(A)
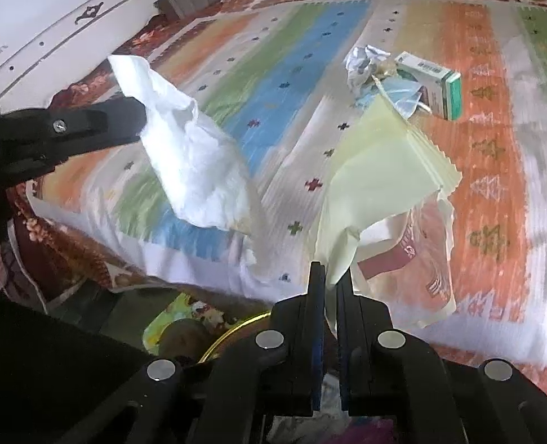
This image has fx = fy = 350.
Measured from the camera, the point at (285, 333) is 87 millimeters away.
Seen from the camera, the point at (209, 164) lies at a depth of 138 millimeters.
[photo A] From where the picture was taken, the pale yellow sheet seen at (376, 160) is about 104 millimeters away.
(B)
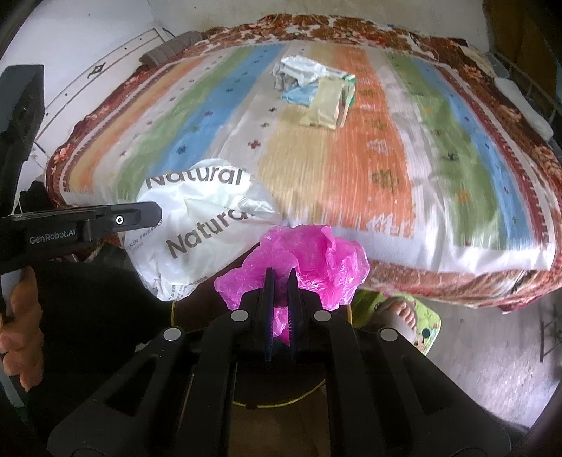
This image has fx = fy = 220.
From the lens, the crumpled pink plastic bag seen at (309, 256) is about 133 millimeters away.
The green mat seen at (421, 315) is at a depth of 429 millimeters.
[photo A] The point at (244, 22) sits 904 millimeters from the camera.
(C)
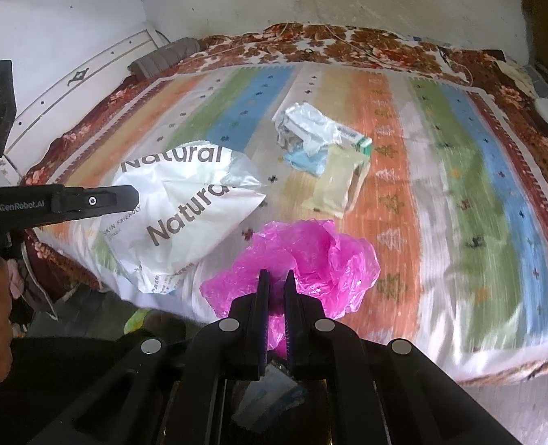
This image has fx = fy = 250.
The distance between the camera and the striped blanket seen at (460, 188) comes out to 353 millimeters.
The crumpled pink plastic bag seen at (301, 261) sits 134 millimeters from the camera.
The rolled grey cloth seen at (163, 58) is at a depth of 1002 millimeters.
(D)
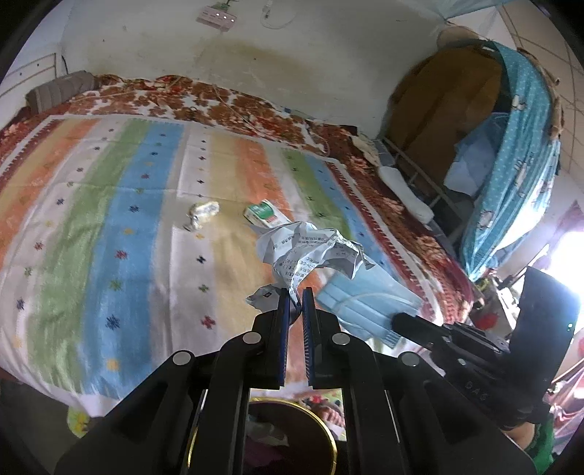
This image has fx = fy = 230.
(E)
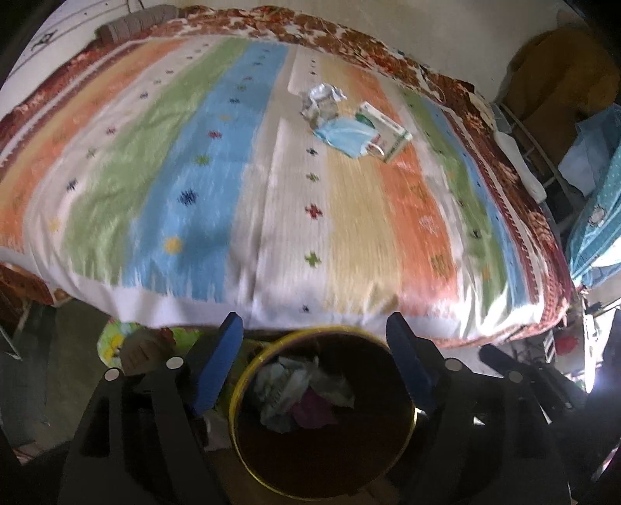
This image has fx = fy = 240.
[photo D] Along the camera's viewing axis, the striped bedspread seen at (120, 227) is 320 millimeters out.
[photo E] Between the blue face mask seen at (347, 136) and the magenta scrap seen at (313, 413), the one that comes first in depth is the blue face mask.
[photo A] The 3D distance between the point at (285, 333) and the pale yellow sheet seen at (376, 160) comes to 59 millimeters.
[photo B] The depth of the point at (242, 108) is 401 millimeters.
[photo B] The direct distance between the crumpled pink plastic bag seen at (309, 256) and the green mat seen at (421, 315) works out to 507 millimeters.
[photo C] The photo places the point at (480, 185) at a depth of 347 millimeters.
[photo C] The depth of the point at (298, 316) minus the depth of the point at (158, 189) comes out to -89 millimeters.
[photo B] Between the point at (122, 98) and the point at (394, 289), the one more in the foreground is the point at (394, 289).
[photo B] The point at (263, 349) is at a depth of 65 millimeters.
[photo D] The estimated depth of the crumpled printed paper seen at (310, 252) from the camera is 115 millimeters.
